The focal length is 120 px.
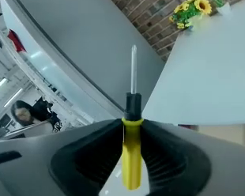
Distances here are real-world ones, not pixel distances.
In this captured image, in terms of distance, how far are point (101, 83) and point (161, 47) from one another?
548mm

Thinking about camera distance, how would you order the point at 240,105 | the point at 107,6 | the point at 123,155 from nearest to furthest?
the point at 123,155 < the point at 240,105 < the point at 107,6

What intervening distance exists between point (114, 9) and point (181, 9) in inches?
15.95

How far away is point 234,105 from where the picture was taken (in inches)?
7.62

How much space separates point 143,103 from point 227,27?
52.7cm

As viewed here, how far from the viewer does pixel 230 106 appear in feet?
0.653

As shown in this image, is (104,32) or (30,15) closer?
(30,15)

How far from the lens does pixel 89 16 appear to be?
506mm

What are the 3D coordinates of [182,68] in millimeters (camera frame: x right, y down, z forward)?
(223, -102, 405)

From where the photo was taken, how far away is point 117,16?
0.610m

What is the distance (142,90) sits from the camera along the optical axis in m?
0.653

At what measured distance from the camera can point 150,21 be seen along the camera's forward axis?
653mm

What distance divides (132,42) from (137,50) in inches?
2.47

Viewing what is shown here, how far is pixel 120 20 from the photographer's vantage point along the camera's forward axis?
2.035 ft

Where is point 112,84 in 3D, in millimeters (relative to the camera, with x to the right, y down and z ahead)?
(-46, -62, 550)

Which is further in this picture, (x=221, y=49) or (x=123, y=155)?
(x=221, y=49)

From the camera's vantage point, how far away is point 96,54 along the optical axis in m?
0.517
